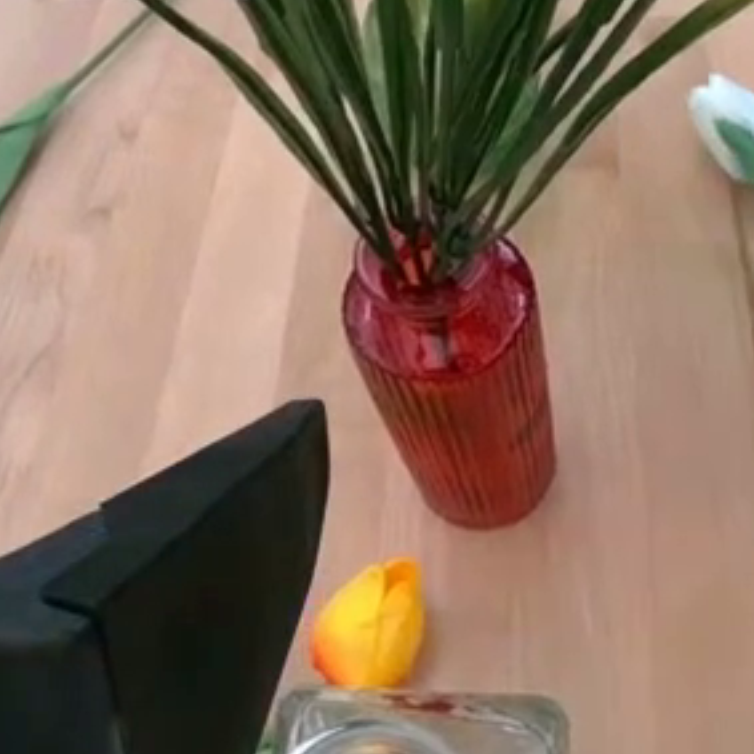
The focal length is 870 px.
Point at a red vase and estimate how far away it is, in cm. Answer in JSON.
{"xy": [446, 339], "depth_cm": 21.8}
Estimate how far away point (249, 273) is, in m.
0.381
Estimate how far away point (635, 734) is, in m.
0.268
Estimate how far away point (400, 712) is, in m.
0.272
